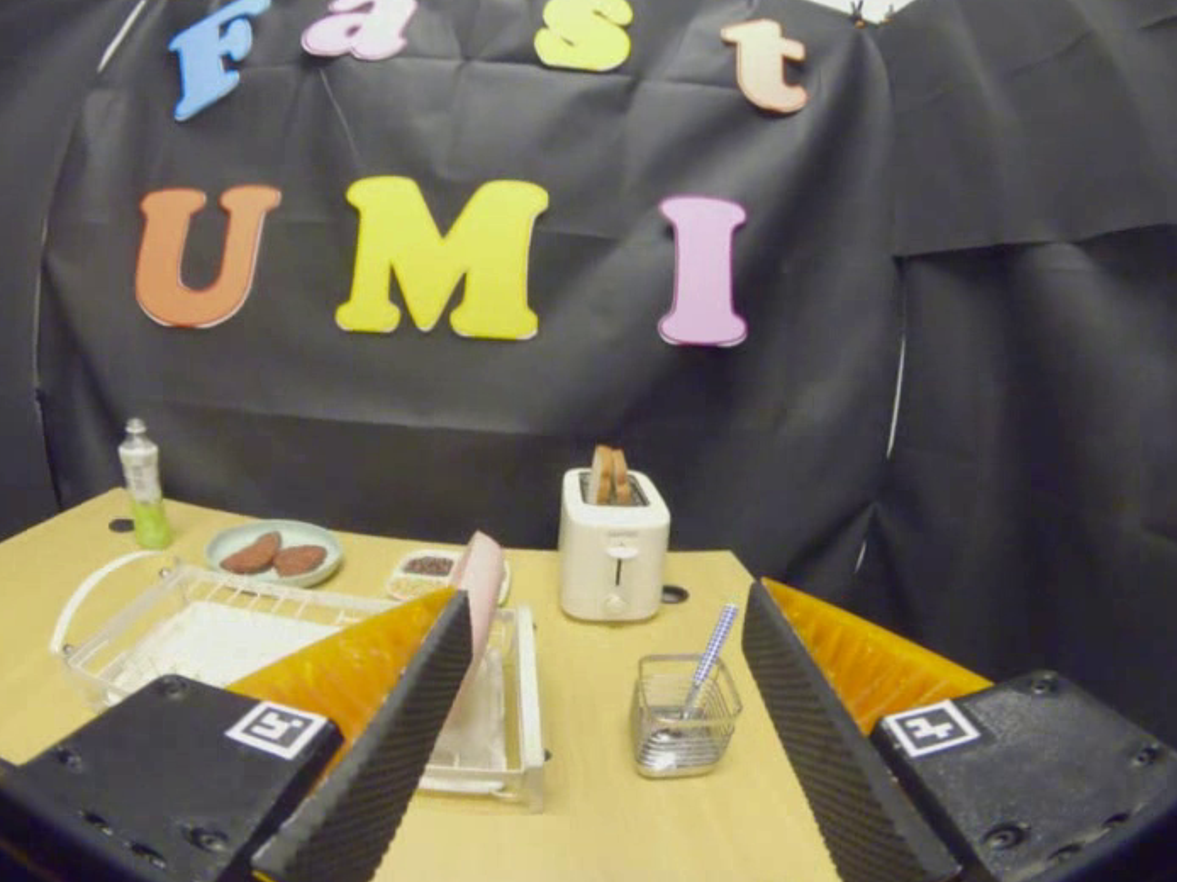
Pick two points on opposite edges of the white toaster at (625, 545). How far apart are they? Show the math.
Actual span: about 12.2 cm
Edges: (560, 544), (665, 547)
Span in pixels = sqrt((665 - 560)^2 + (547 - 544)^2) = 105 px
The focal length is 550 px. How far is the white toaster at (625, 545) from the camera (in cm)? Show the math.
Depth = focal length * actual span / span in pixels = 550 * 12.2 / 105 = 63.9 cm
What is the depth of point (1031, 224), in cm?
64.9
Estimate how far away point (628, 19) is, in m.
0.879
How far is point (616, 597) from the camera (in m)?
0.606
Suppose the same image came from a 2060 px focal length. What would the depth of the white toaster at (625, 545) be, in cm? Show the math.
Depth = focal length * actual span / span in pixels = 2060 * 12.2 / 105 = 239.4 cm
